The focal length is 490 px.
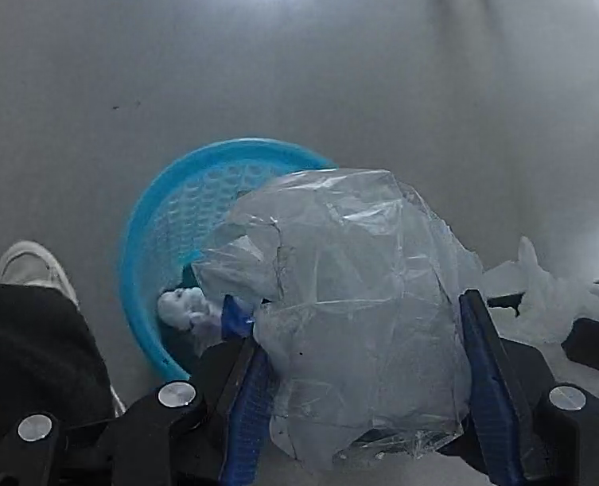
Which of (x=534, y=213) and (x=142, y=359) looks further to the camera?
(x=534, y=213)

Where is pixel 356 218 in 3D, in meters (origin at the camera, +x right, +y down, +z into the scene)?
(0.014, -0.006, 0.116)

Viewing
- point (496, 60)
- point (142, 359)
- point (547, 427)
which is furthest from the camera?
point (496, 60)

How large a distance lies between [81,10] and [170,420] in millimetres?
844

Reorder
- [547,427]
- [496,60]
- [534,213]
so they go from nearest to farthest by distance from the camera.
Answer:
[547,427] < [534,213] < [496,60]

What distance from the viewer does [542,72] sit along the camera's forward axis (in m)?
1.090

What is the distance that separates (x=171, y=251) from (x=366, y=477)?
397 millimetres

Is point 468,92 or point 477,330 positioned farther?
point 468,92

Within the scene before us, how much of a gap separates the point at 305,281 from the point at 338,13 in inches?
36.59

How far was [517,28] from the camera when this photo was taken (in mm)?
1126

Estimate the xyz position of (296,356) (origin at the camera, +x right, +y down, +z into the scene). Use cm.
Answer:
(-0.1, 2.3, 9.8)

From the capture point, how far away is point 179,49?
0.758 meters

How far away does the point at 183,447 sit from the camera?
0.259 ft

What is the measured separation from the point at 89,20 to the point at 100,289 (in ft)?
1.495

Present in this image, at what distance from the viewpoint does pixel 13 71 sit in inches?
25.35

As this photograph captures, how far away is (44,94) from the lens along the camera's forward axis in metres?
0.653

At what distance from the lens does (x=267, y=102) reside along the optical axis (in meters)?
0.781

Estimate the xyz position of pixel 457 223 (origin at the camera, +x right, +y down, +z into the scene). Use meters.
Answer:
(0.273, -0.031, 0.822)

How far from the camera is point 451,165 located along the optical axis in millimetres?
864

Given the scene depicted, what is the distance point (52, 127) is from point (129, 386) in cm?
37.9

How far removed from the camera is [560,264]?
0.874m

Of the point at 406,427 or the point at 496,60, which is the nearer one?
the point at 406,427

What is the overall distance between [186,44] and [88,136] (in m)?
0.238
